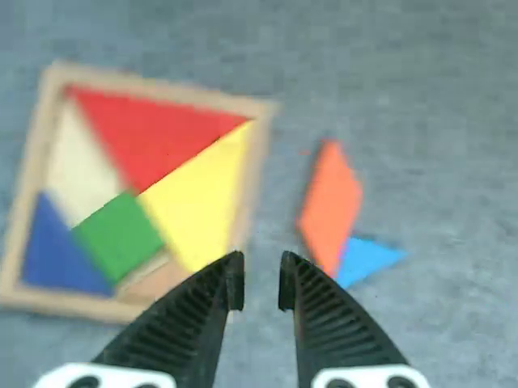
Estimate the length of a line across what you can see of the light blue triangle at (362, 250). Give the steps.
Physical size ≈ 2.1 cm
Edges: (356, 237), (374, 271)
Size in pixels = √((374 - 356)² + (271 - 237)²) = 38 px
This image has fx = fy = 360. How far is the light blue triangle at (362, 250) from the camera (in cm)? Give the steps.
Distance = focal length × physical size / size in pixels = 360 × 2.1 / 38 = 19.9 cm
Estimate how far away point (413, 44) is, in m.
0.207
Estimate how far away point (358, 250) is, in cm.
19.6
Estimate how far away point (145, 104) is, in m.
0.191
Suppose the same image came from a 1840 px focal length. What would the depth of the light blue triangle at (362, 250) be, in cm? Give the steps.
Distance = focal length × physical size / size in pixels = 1840 × 2.1 / 38 = 101.7 cm
